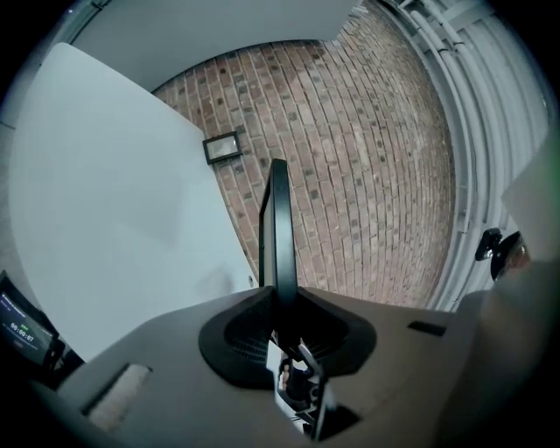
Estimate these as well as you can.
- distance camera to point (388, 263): 0.735 m
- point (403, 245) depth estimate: 0.707 m
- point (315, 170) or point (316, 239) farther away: Point (316, 239)
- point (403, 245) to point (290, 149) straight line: 0.933 m
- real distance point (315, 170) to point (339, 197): 0.171 m
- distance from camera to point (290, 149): 0.531 m
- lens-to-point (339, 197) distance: 0.599 m
